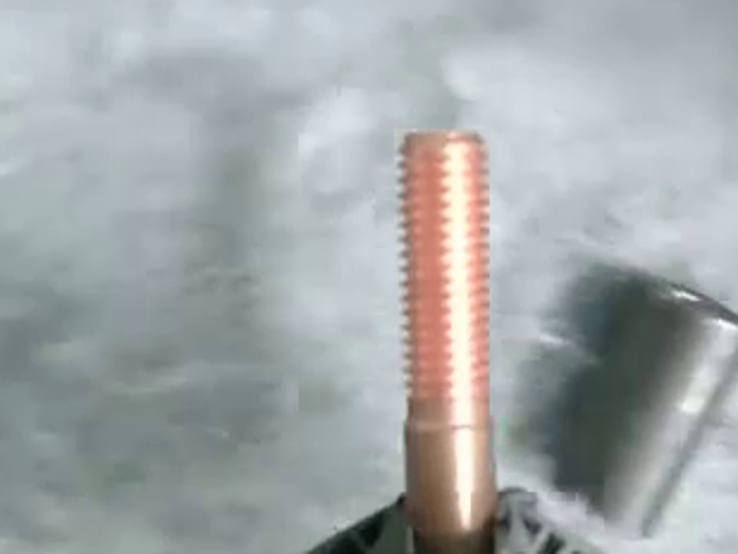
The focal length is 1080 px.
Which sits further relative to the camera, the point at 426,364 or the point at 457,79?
the point at 457,79

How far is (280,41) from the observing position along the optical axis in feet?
0.501

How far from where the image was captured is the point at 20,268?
166 millimetres

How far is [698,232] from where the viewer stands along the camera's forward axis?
148 millimetres

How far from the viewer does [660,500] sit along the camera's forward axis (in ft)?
0.515

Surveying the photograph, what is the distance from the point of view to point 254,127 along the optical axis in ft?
0.511

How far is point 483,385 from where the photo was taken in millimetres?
125

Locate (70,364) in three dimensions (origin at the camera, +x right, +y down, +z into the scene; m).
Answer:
(-0.045, 0.013, 0.168)

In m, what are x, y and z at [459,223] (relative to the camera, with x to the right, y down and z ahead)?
(0.010, -0.006, 0.124)

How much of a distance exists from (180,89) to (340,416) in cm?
5.2

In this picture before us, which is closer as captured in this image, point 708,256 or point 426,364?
point 426,364

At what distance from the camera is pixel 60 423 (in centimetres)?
17.0

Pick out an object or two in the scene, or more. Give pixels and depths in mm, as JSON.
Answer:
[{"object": "gripped bolt", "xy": [447, 282], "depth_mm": 123}]

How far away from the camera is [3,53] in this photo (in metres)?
0.160

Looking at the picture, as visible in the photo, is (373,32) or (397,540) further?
(373,32)

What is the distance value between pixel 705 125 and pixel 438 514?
6.5cm

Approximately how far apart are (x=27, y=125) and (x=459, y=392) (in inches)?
3.06

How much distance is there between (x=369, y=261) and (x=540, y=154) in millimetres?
29
